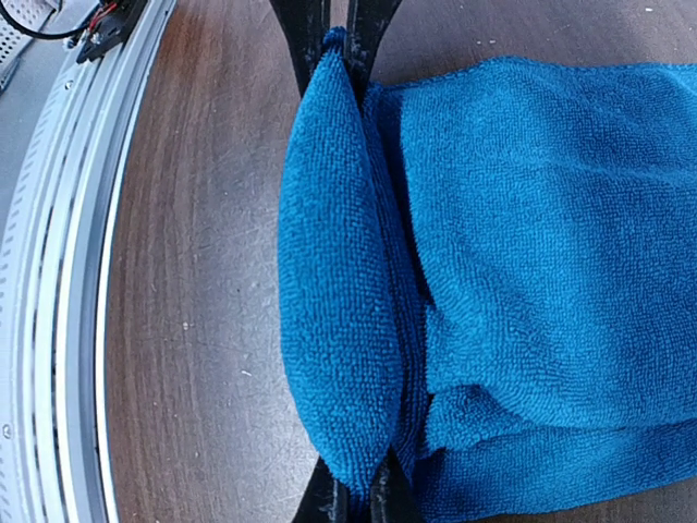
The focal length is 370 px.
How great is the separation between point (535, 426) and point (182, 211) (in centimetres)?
15.4

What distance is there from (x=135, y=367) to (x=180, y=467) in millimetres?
47

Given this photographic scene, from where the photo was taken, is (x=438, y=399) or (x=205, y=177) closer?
(x=438, y=399)

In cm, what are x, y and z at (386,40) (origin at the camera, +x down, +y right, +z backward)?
(-9.7, 1.4, -14.4)

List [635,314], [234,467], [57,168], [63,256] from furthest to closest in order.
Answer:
[57,168] > [63,256] > [234,467] > [635,314]

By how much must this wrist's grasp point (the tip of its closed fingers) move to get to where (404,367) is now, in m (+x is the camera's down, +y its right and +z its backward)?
(-0.028, 0.011, 0.005)

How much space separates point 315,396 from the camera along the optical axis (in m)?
0.074

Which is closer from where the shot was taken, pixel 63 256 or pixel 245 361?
pixel 245 361

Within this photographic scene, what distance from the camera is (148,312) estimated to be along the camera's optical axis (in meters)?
0.141

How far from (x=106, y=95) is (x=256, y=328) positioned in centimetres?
22.1

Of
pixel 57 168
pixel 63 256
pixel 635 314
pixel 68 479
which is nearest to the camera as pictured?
pixel 635 314

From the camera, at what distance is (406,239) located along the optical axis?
0.344 ft

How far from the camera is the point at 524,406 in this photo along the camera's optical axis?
77 mm

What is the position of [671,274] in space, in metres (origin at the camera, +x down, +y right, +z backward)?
(0.004, 0.088, -0.076)

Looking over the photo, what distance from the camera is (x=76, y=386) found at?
0.488 feet

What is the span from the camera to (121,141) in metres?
0.183

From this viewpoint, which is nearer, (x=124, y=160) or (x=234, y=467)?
(x=234, y=467)

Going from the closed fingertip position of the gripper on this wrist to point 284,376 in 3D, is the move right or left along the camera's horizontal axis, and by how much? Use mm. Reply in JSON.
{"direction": "left", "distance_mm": 25}

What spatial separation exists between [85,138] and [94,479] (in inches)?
8.44

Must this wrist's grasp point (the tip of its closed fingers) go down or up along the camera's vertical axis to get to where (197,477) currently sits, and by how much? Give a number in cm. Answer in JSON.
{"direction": "down", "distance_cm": 2.9}

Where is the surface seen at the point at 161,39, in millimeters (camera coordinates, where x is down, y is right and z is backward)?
(-157, -137, -207)

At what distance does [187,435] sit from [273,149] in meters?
0.118

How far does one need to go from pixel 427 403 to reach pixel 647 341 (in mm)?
61

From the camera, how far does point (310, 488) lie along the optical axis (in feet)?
0.222

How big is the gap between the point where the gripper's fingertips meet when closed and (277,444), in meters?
0.034

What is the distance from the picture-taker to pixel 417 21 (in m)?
0.143

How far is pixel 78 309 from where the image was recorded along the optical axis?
15.7 cm
